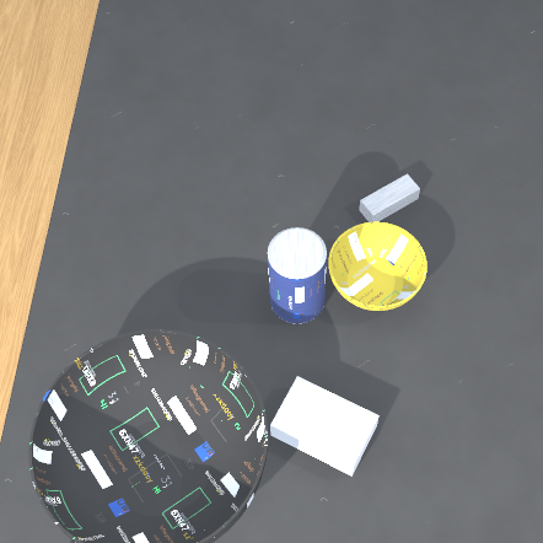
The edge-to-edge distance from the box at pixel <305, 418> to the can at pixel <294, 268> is 8.0 cm.
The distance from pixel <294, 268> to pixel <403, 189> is 23.7 cm.
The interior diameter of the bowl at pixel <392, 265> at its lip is 11.1 cm.
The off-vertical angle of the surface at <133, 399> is 52 deg.
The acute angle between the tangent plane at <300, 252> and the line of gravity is 90 deg.
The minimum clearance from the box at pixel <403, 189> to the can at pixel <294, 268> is 11.0 cm.
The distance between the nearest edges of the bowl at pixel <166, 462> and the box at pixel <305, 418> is 2.1 cm.
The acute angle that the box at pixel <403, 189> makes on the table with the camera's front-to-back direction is 60 deg.
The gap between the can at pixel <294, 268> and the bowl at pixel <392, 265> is 0.7 cm.
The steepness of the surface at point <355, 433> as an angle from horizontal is 0 deg.
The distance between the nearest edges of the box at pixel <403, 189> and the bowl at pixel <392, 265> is 3.1 cm.
